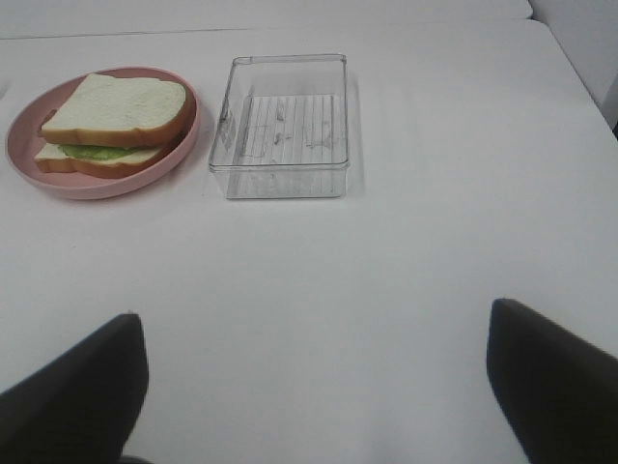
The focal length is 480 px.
How far does the sandwich sit from the gripper fingertips? Measure in inches. Reply in plain English.

About 17.1 inches straight-line.

